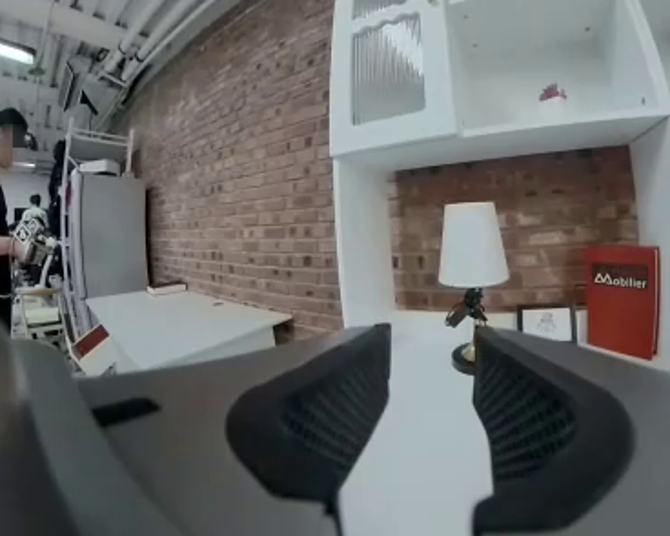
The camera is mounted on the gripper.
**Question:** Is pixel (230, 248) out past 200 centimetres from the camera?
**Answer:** No.

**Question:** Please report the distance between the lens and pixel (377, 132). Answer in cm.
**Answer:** Somewhere near 52.4 centimetres.

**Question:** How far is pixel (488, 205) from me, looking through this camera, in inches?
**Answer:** Maybe 19.9 inches.

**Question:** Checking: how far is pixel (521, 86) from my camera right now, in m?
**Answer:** Its depth is about 0.503 metres.

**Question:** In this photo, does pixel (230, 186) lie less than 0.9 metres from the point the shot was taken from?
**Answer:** No.

